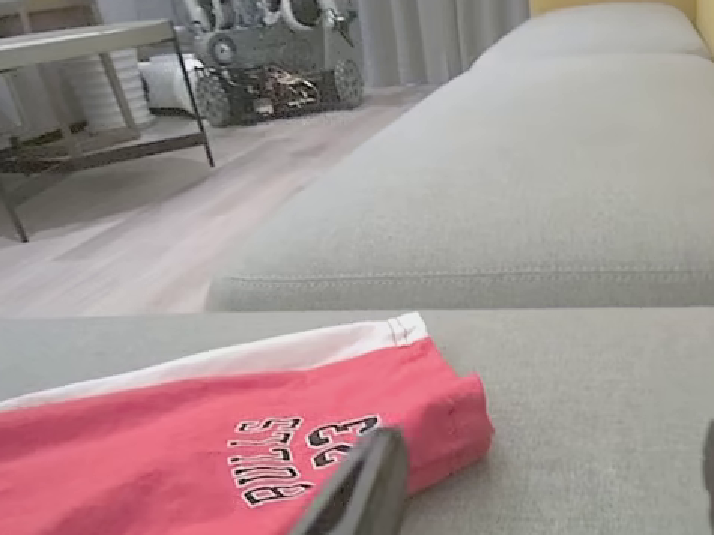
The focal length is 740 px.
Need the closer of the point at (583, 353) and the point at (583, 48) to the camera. The point at (583, 353).
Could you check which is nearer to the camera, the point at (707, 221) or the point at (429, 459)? The point at (429, 459).
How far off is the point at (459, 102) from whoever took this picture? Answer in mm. 1154 millimetres.
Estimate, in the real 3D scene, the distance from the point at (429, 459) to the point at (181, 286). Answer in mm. 1502 millimetres.
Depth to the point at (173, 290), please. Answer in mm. 1689 millimetres.
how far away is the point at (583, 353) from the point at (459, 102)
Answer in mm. 842 millimetres.
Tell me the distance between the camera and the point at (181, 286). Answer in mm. 1718 millimetres.
